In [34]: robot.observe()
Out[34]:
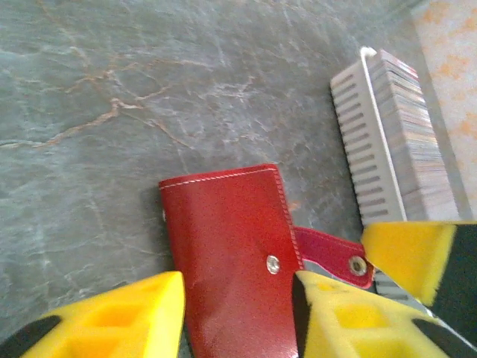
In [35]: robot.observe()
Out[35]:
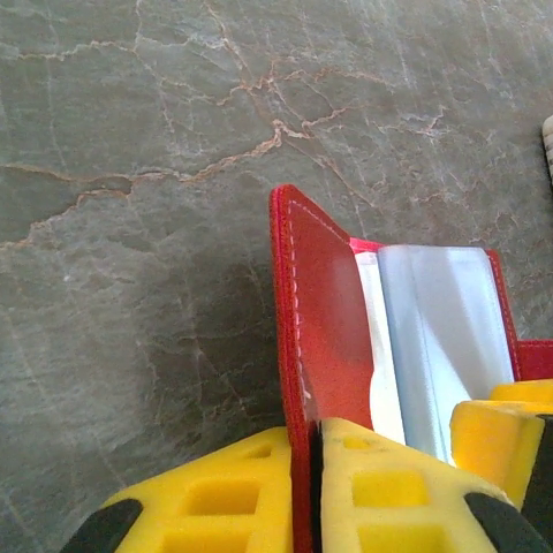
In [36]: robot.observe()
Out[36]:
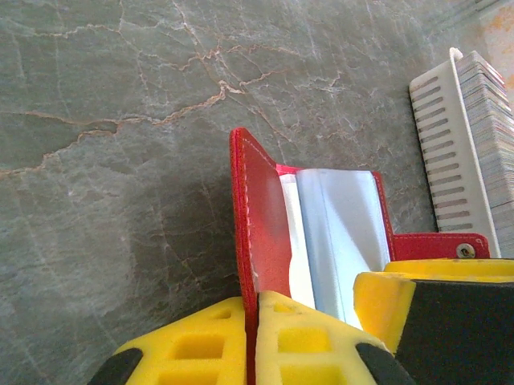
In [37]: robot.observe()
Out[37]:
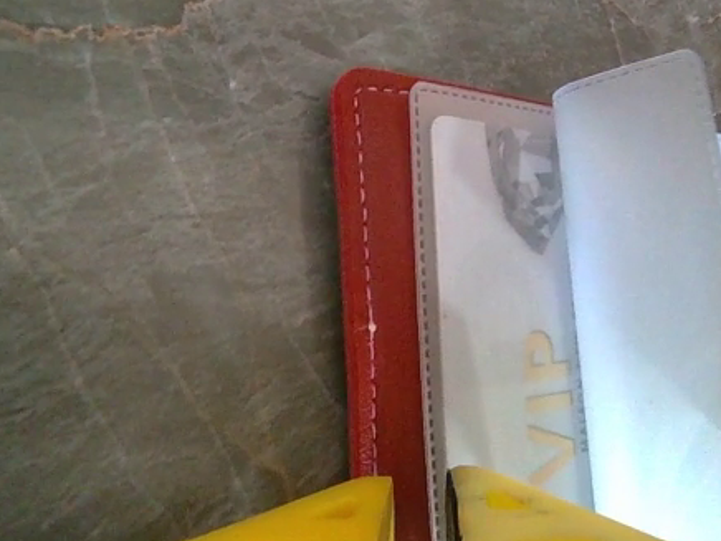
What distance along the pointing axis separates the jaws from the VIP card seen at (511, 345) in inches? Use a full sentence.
The VIP card seen at (511, 345) lies ahead of the gripper tips, along the gripper axis, by 0.9 inches.

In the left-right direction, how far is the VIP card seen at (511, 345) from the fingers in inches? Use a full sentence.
The side-to-side move that centers the gripper on the VIP card seen at (511, 345) is 0.6 inches right.

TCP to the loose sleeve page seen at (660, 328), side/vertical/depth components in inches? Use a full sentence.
In the tool frame, the loose sleeve page seen at (660, 328) is offset from the fingertips by 1.6 inches right, 0.5 inches up and 1.0 inches forward.

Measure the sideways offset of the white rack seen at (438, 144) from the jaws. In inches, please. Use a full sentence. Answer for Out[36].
The sideways correction needed to align the end effector with the white rack seen at (438, 144) is 5.9 inches right.

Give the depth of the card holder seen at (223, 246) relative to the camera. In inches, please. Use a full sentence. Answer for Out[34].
The depth at the card holder seen at (223, 246) is 5.3 inches.

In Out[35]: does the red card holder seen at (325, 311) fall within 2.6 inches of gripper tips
yes

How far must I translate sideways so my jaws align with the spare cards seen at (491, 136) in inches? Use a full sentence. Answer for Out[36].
The off-center distance of the spare cards seen at (491, 136) from the gripper centerline is 6.9 inches right.

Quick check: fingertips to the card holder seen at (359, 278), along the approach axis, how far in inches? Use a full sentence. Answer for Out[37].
Counting only the direction the gripper points, the card holder seen at (359, 278) is ahead of the jaw tips by 0.7 inches.

